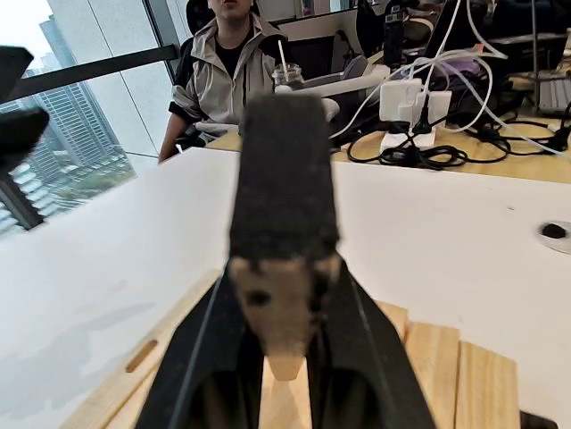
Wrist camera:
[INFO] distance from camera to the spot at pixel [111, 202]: 54.2 centimeters
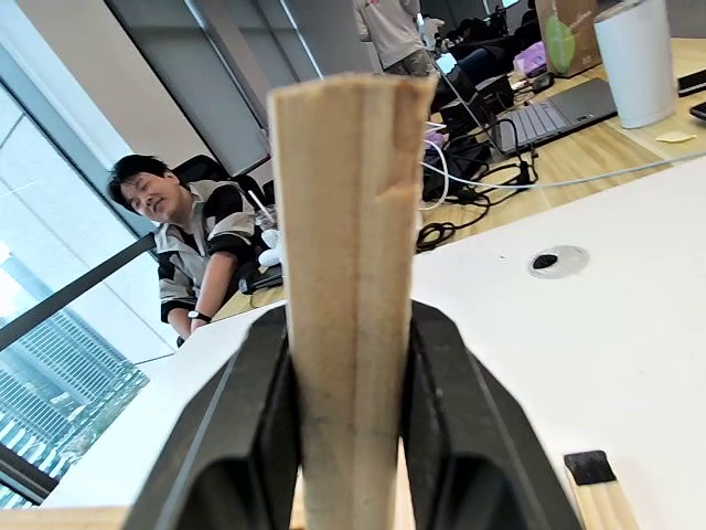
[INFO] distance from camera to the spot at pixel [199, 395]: 6.1 centimeters
